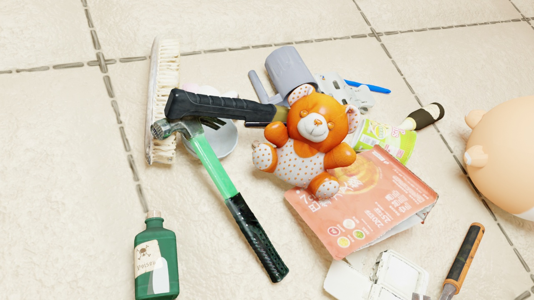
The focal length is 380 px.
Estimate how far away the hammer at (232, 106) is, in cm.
66.7
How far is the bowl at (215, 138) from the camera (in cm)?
70.9
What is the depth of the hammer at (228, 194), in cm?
63.0
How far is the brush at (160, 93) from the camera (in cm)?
69.7
